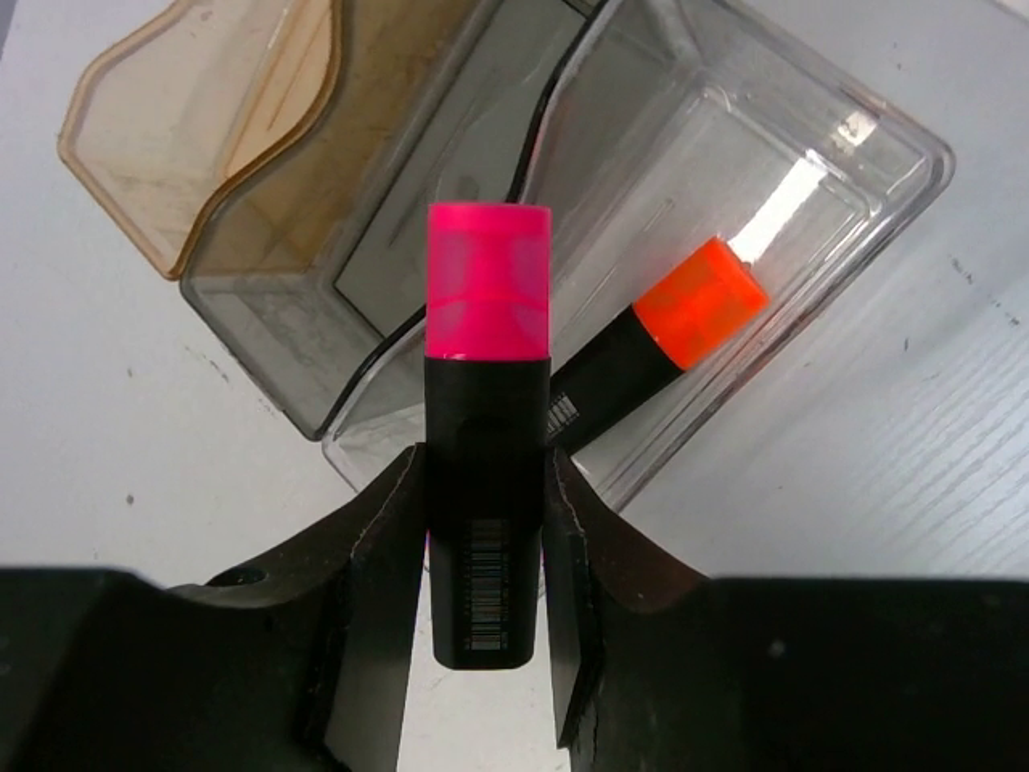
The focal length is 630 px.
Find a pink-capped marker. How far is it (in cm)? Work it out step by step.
Pixel: (487, 306)
Endpoints: (487, 205), (487, 668)
Size in pixels = 668 - 205 = 463 px
Physical size: about 10.1 cm
Depth = focal length * physical size / size in pixels = 630 * 10.1 / 463 = 13.7 cm
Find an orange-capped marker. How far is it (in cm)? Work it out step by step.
Pixel: (709, 298)
Endpoints: (618, 317), (671, 382)
Size in pixels = sqrt((671 - 618)^2 + (382 - 317)^2) = 84 px
Physical size: about 2.6 cm
Depth = focal length * physical size / size in pixels = 630 * 2.6 / 84 = 19.5 cm
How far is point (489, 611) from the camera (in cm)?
13.9
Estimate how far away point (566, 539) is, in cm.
9.2
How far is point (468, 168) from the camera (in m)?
0.233
